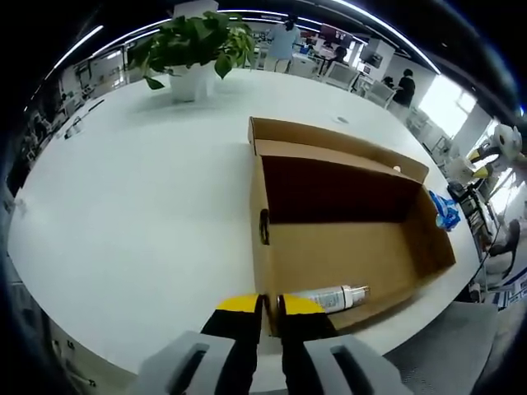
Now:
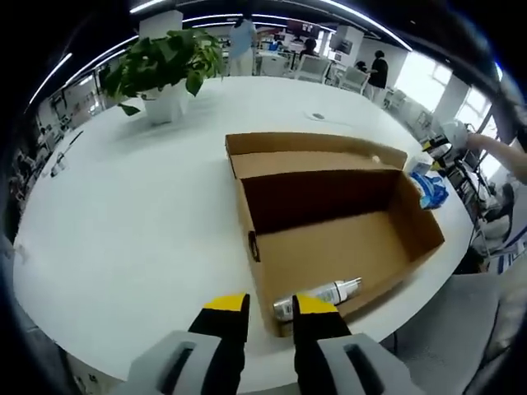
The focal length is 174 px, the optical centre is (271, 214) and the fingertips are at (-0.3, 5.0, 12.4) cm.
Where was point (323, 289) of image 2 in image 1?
[329, 291]
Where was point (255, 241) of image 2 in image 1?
[267, 222]
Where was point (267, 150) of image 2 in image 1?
[289, 140]
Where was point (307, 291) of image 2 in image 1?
[313, 291]
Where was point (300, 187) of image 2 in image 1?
[320, 178]
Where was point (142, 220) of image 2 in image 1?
[149, 191]
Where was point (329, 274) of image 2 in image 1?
[338, 276]
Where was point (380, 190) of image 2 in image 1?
[400, 200]
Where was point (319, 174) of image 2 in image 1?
[341, 168]
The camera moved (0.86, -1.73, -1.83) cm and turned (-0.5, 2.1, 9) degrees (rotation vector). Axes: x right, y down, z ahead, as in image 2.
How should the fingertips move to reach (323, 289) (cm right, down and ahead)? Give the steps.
Match in image 1: (329, 291)
Lens distortion: too large to triangulate
Depth ≈ 18.2 cm
Right of the camera ≈ 5.9 cm
Down from the camera ≈ 8.6 cm
Offset = (right, down, depth) - fingertips = (5.9, 8.6, 18.2) - (-0.3, 5.0, 12.4) = (6.2, 3.6, 5.8) cm
Would the fingertips close on that exact spot? no
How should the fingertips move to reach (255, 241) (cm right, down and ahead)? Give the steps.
Match in image 1: (267, 222)
Lens distortion: small
With the camera's turn undone = (267, 222) rotated by (0.5, -2.1, -9) degrees = (262, 222)
Disparity in y = 222 - 241 = -19 px
Pixels from centre = 222 - 214 = 8 px
Depth = (focal length * move down - pixels from centre * move ahead) / disparity = (174 * (-1.73) - 8 * (-1.83)) / (-19) = (-301.02 - (-14.64)) / (-19) = -286.38 / (-19) = 15.1 cm
Right of the camera = (x - centre x) * depth / focal length = (255 - 271) * 15.1 / 174 = -1.4 cm
Down from the camera = (y - centre y) * depth / focal length = (241 - 214) * 15.1 / 174 = 2.3 cm
Offset = (right, down, depth) - fingertips = (-1.4, 2.3, 15.1) - (-0.3, 5.0, 12.4) = (-1.1, -2.7, 2.7) cm
Would the fingertips close on that exact spot? no
